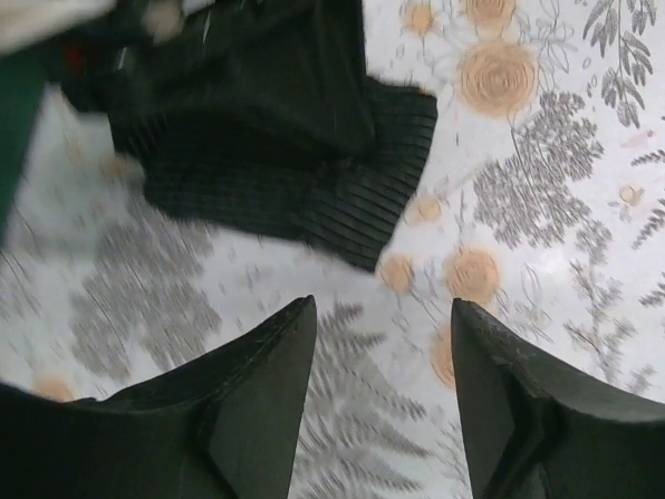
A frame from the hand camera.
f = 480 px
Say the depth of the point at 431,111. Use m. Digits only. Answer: 0.236
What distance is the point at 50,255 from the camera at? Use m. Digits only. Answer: 0.297
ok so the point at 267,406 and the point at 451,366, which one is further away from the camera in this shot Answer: point at 451,366
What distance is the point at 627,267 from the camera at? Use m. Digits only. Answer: 0.230
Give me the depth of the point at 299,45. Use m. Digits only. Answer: 0.180
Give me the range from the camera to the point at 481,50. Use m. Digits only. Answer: 0.249
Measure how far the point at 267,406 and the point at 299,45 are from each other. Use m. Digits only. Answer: 0.134
